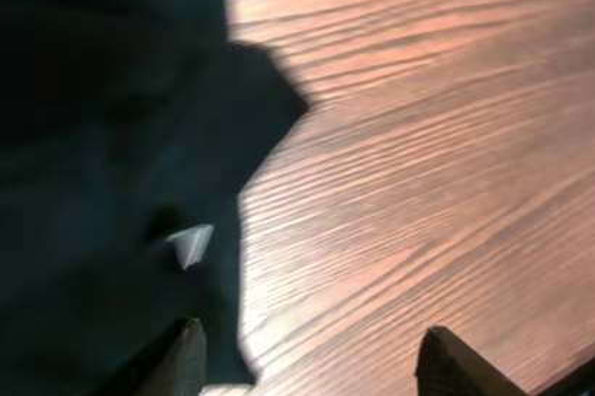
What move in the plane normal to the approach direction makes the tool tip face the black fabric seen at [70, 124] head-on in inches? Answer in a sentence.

The offset is 3.8 inches to the left and 0.4 inches up.

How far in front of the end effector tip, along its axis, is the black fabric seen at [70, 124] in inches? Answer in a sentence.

It's 4.1 inches.

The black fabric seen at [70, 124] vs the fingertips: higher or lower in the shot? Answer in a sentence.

The black fabric seen at [70, 124] is higher in the shot.

